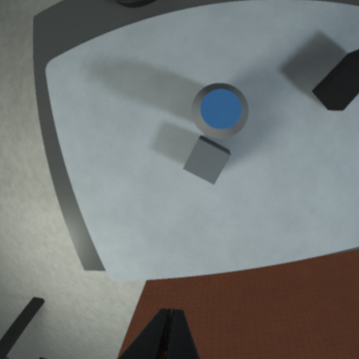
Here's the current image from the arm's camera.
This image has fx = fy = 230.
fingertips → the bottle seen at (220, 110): 138mm
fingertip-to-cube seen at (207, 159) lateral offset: 19mm right
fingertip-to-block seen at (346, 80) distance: 306mm
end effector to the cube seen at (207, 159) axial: 179mm
